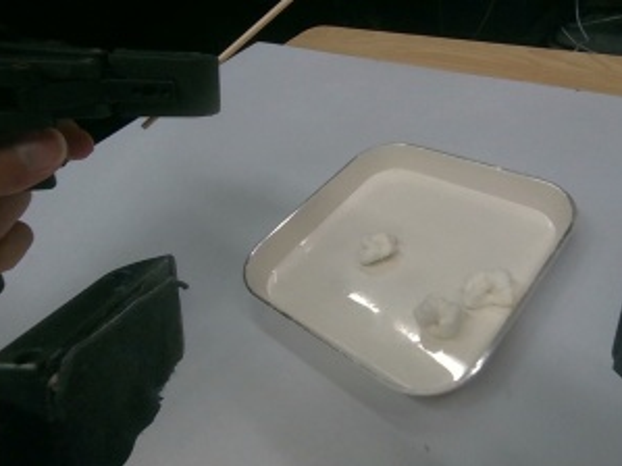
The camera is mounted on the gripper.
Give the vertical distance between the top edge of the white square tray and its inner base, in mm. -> 15
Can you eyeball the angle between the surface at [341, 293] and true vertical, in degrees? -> 89
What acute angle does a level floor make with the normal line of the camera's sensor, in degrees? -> 41
